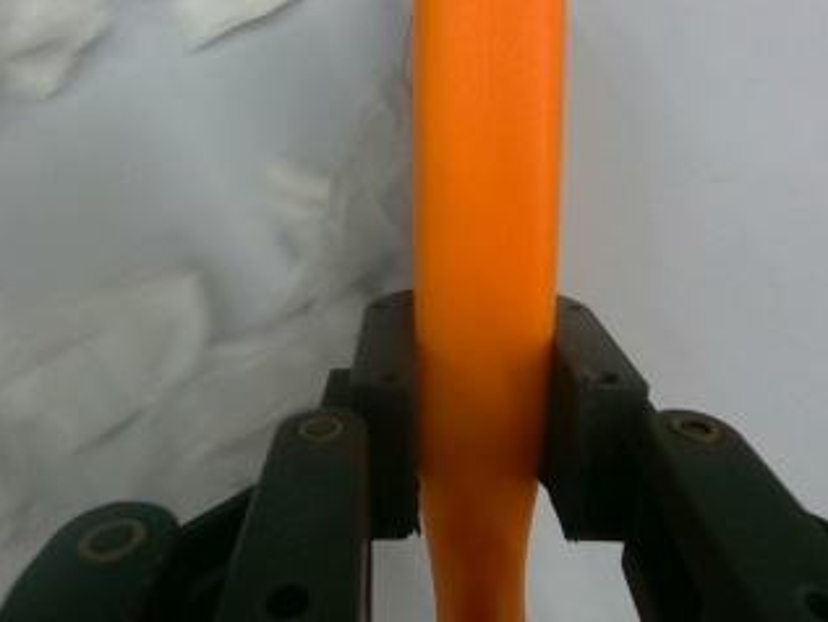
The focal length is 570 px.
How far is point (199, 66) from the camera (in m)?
0.152
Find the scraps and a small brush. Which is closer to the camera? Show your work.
Scraps: at (103, 348), depth ≈ 14.3 cm
Small brush: at (487, 152), depth ≈ 8.1 cm
Depths: 8.1 < 14.3
Answer: small brush
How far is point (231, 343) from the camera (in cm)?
14.7
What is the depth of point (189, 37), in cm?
15.2
